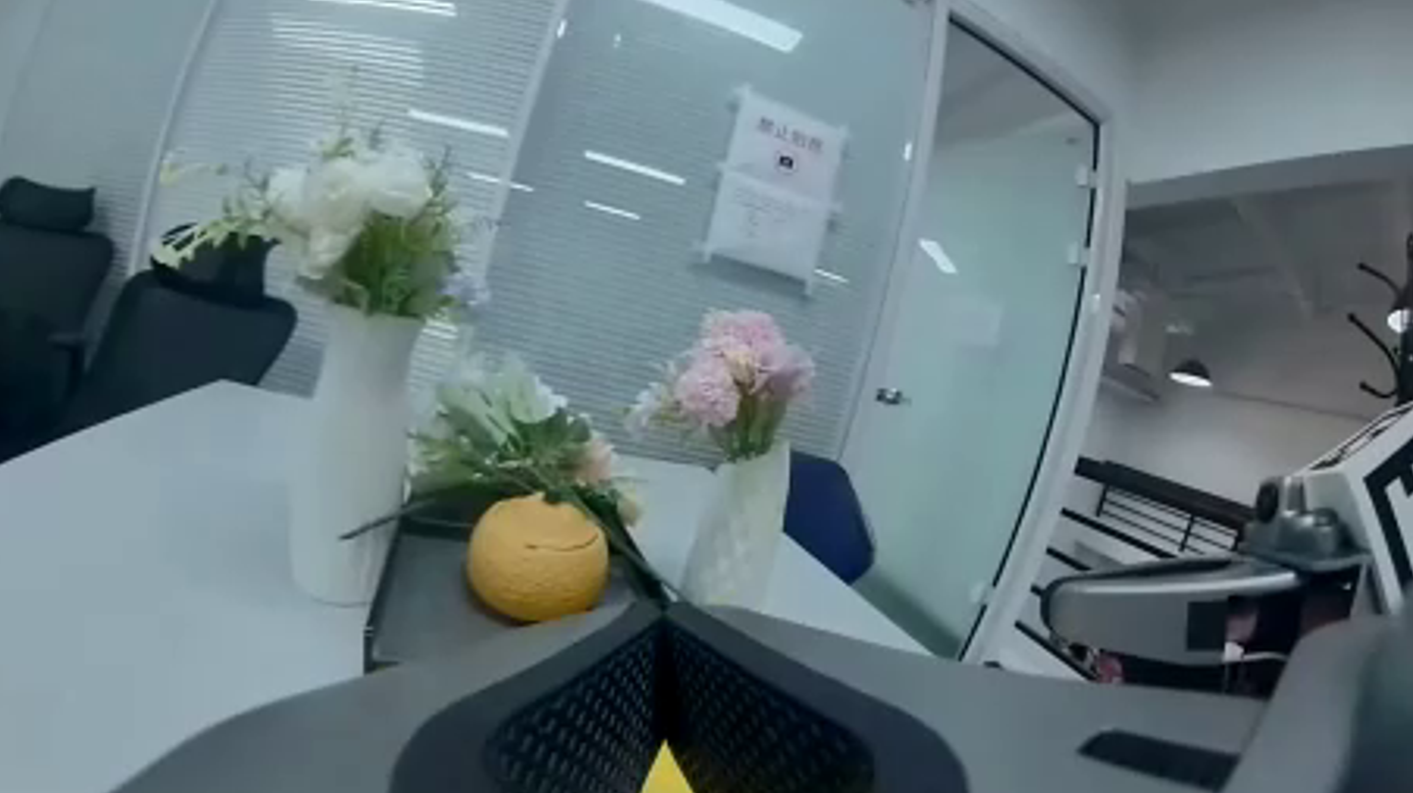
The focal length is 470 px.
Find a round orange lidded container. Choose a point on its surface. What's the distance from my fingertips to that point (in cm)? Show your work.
Where the fingertips would meet: at (691, 587), depth ≈ 11.0 cm
Round orange lidded container: at (537, 559), depth ≈ 27.9 cm
Forward = object depth − fingertip depth = 27.9 − 11.0 = 16.9 cm
Right of the fingertips ≈ -8.4 cm
Down from the fingertips ≈ 6.5 cm
Total distance = √(forward² + right² + down²) = √(16.9² + (-8.4)² + 6.5²) = 20.0 cm
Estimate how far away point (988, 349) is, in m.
1.708
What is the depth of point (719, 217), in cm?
122.6
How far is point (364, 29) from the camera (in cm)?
102.3
